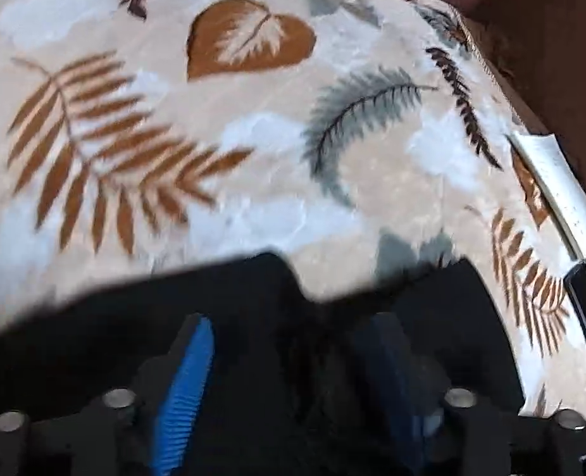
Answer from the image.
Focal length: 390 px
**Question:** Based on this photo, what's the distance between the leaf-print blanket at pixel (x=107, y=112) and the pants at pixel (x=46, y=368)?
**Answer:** 16.0 centimetres

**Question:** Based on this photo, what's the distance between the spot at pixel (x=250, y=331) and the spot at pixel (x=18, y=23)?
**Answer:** 28.9 centimetres

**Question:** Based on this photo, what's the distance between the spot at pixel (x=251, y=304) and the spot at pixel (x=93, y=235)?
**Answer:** 9.0 centimetres

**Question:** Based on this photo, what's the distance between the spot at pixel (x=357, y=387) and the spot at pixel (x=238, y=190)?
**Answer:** 13.4 centimetres

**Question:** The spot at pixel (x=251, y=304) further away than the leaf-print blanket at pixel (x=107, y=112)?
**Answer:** no

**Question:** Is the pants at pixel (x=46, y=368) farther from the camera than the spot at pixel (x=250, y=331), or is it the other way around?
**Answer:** the spot at pixel (x=250, y=331)

